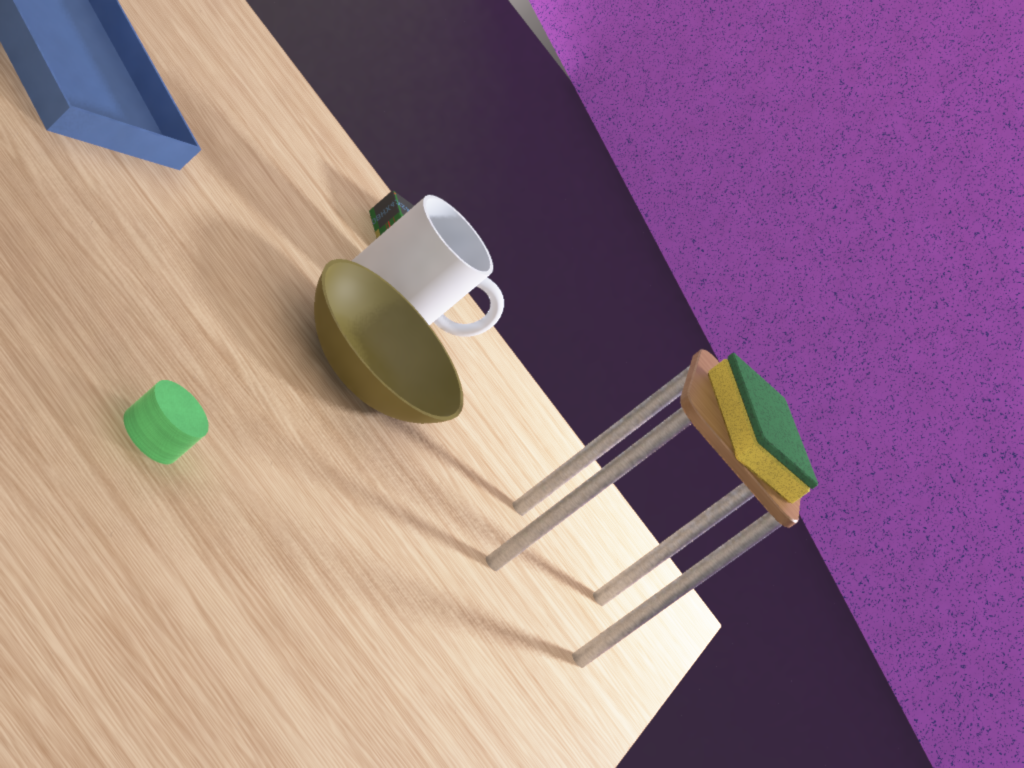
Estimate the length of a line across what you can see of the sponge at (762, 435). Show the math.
True size ≈ 11.0 cm
Edges: (731, 353), (789, 502)
Size in pixels = √((789 - 731)² + (502 - 353)²) = 160 px
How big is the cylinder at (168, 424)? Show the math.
True size ≈ 3.8 cm
Edges: (143, 396), (189, 448)
Size in pixels = √((189 - 143)² + (448 - 396)²) = 69 px
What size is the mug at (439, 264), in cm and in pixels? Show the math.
True size ≈ 11.2 cm
Edges: (392, 225), (500, 315)
Size in pixels = √((500 - 392)² + (315 - 225)²) = 141 px
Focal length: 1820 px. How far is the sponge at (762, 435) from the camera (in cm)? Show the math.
Distance = focal length · true size / size in pixels = 1820 · 11.0 / 160 = 125.1 cm
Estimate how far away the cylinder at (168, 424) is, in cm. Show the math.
Distance = focal length · true size / size in pixels = 1820 · 3.8 / 69 = 100.2 cm
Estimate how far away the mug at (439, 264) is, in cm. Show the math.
Distance = focal length · true size / size in pixels = 1820 · 11.2 / 141 = 144.6 cm
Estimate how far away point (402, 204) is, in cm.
147.6
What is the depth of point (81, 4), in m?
1.30
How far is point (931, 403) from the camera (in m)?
4.69
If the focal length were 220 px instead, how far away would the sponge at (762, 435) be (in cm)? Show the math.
Distance = focal length · true size / size in pixels = 220 · 11.0 / 160 = 15.1 cm
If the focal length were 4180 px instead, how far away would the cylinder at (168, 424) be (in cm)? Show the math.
Distance = focal length · true size / size in pixels = 4180 · 3.8 / 69 = 230.2 cm
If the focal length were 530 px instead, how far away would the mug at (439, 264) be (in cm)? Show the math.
Distance = focal length · true size / size in pixels = 530 · 11.2 / 141 = 42.1 cm
